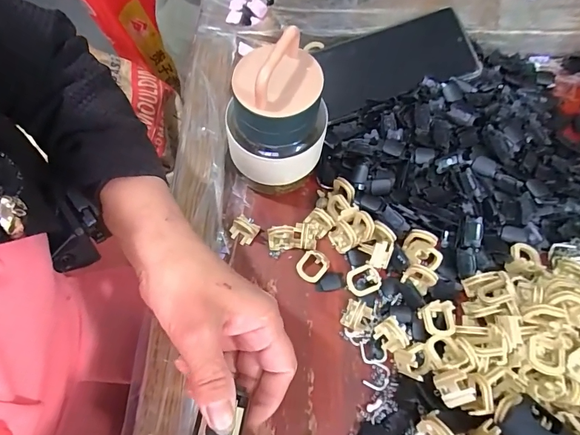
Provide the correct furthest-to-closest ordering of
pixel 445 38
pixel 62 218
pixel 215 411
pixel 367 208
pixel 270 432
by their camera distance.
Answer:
1. pixel 445 38
2. pixel 367 208
3. pixel 270 432
4. pixel 62 218
5. pixel 215 411

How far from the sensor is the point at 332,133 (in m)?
0.34

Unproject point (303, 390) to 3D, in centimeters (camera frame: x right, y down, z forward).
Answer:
(0.9, 12.8, 28.2)

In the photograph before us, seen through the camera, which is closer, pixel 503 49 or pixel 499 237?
pixel 499 237

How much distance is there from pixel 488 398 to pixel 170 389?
216 millimetres

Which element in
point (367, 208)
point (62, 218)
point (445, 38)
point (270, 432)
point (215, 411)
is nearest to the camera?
point (215, 411)

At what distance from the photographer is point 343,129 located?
34.5 cm

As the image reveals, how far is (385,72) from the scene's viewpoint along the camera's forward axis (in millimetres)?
381

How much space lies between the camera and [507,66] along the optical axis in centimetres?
36.7

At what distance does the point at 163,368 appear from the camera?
265 millimetres

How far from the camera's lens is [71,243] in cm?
22.2

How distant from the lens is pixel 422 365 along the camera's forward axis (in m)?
0.28

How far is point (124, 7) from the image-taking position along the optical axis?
2.414ft

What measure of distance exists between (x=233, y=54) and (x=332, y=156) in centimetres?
15.5

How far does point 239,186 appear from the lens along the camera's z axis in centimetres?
33.9

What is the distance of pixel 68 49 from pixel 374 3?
0.29m

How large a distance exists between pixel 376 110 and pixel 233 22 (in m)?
0.19

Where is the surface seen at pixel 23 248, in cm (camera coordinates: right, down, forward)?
(-12.6, 1.4, 16.7)

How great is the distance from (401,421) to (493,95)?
27.5cm

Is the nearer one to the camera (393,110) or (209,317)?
(209,317)

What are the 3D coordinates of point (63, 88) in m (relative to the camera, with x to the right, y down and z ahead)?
(-0.146, -0.083, 0.231)

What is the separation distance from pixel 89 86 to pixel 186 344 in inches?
7.29

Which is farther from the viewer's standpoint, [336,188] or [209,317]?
[336,188]
